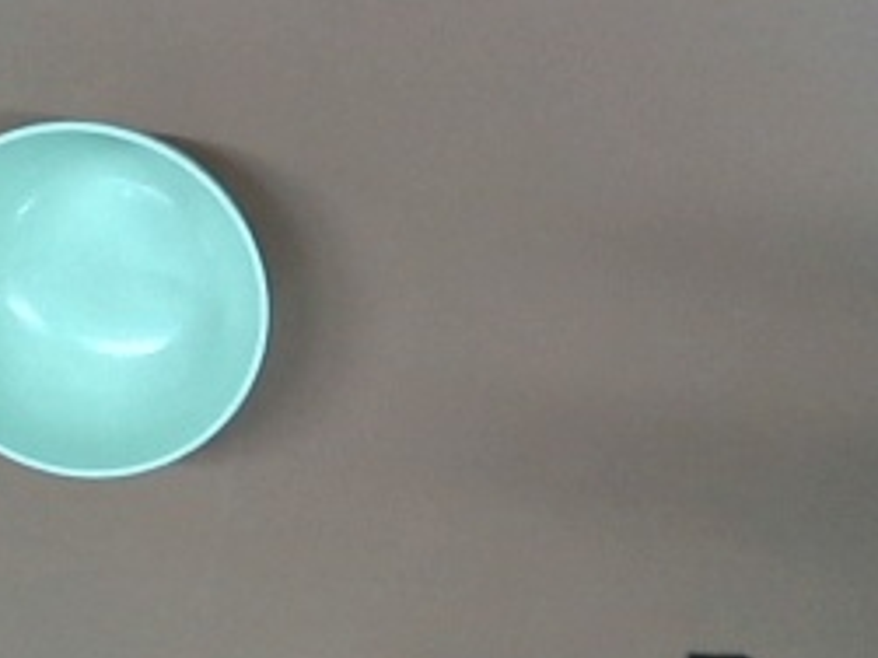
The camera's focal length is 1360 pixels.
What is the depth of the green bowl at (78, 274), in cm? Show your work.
Real size ≈ 13.3 cm
Edges: (83, 124), (83, 477)
Size in the image = 477 - 124 = 353 px
Depth = focal length * real size / size in the image = 1360 * 13.3 / 353 = 51.2 cm
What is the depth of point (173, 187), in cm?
52.4
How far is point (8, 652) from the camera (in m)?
0.587
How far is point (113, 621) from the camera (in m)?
0.582
